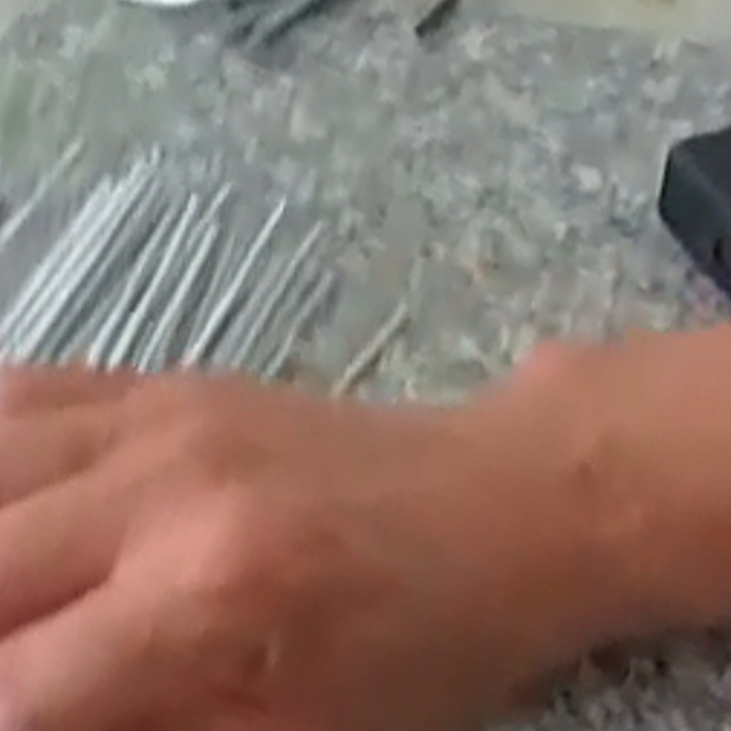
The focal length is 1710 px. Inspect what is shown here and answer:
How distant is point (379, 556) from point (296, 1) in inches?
10.63

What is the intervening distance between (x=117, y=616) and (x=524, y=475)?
3.35 inches

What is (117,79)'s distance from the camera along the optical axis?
499 millimetres

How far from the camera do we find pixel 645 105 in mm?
492

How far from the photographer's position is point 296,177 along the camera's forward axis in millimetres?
469

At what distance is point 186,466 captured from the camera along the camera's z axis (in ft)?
0.982

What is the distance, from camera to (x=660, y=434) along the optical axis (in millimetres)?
331

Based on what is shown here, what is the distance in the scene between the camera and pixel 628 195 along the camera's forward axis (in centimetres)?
46.5

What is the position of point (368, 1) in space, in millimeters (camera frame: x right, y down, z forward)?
(0, -111, 532)

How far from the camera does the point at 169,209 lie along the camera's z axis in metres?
0.438

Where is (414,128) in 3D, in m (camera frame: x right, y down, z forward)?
(0.013, -0.066, 0.482)

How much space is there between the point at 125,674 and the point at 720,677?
0.134 m

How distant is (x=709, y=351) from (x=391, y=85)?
0.185 metres

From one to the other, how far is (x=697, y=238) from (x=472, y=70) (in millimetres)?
105

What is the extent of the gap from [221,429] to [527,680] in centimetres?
8.1

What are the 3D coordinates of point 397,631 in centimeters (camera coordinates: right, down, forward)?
(0.6, 4.8, 30.5)

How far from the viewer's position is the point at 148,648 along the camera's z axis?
277 millimetres

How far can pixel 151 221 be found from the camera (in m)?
0.438

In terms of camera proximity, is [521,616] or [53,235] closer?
[521,616]
